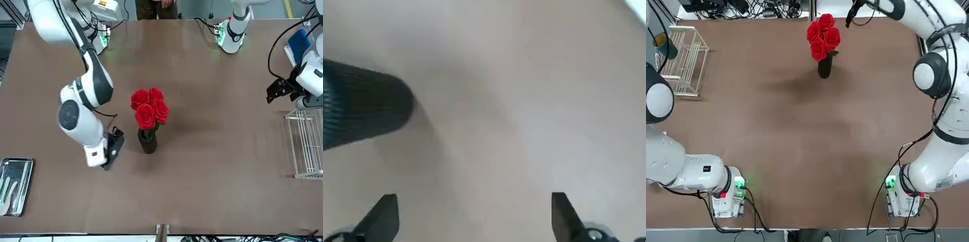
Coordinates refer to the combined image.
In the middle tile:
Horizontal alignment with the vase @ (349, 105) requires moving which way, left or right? Looks like left.
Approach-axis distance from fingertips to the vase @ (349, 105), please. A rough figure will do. That'd be 0.11 m.
